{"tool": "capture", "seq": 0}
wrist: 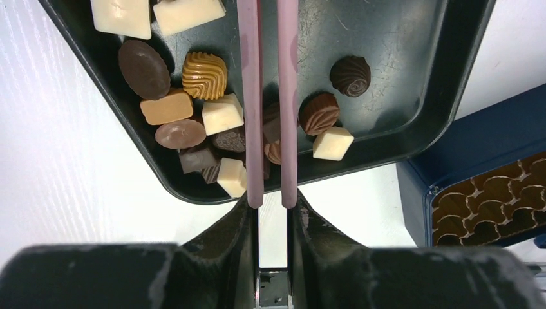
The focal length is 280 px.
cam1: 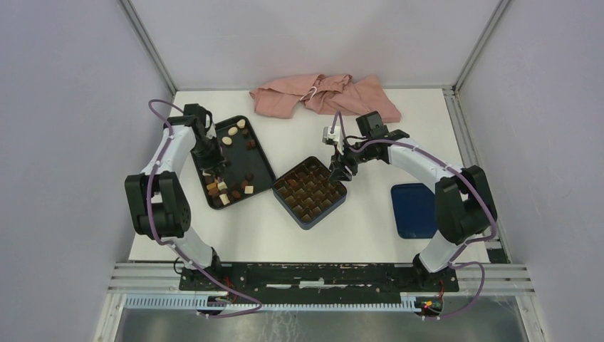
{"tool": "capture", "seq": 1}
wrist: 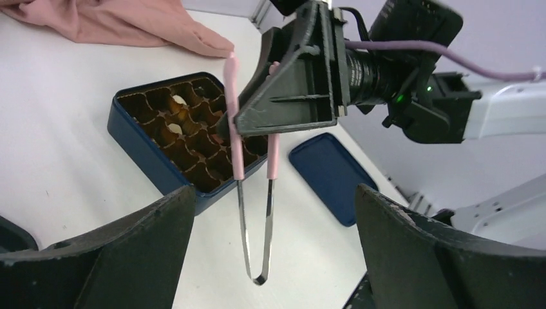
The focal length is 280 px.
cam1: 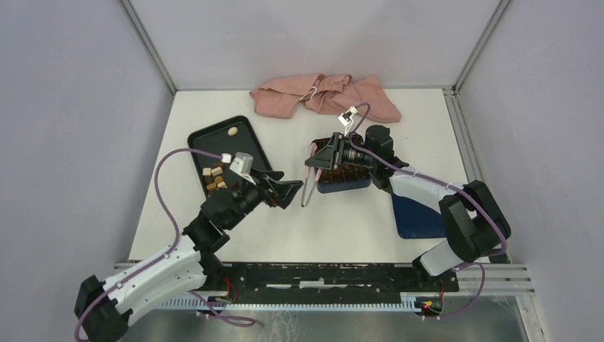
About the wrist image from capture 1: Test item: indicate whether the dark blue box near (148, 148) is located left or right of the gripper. Left
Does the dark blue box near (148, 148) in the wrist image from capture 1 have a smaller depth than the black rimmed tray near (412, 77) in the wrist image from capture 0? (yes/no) No
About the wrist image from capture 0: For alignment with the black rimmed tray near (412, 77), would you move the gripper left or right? Right
